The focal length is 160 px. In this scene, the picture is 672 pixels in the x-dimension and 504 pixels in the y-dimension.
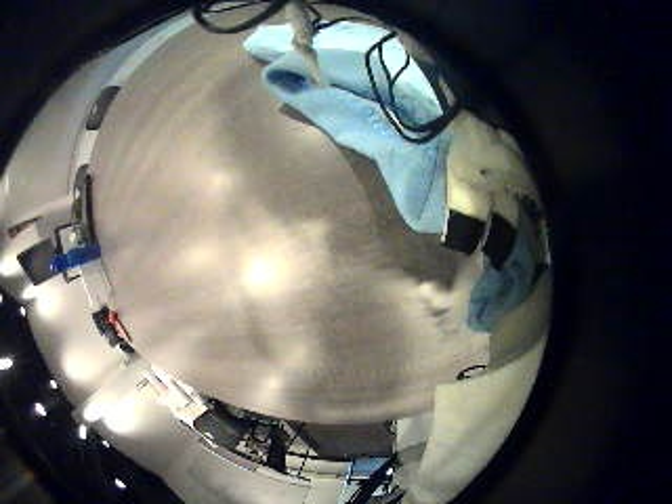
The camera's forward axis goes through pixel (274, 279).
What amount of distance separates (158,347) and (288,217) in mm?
522

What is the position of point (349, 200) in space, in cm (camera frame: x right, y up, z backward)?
(5.6, 5.9, -10.1)

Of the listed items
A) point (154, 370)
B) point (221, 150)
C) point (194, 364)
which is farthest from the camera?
point (154, 370)

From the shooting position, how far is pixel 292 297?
0.149 metres

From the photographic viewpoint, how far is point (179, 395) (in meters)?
1.607

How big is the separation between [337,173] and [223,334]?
0.758ft

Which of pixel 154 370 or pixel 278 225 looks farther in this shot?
pixel 154 370

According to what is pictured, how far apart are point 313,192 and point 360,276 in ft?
0.250

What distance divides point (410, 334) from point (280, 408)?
25.8cm

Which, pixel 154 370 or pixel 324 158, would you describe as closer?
pixel 324 158

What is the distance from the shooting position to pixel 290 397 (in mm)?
216

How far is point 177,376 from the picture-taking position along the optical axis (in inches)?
16.92

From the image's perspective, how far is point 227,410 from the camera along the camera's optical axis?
104.7 centimetres

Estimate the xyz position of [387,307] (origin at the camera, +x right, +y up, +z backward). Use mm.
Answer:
(99, -24, -117)

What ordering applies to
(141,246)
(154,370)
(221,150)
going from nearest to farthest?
(221,150) → (141,246) → (154,370)

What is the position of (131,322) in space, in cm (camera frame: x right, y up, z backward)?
(-54.8, -16.6, -46.0)

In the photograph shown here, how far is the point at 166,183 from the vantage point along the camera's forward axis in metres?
0.162

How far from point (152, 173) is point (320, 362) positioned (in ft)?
1.145

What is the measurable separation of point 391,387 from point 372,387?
26 mm

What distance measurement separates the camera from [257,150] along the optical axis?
11.1cm

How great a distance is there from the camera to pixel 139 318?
0.378 metres

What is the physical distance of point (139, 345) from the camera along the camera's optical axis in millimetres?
543

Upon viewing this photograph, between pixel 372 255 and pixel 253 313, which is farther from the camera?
pixel 253 313
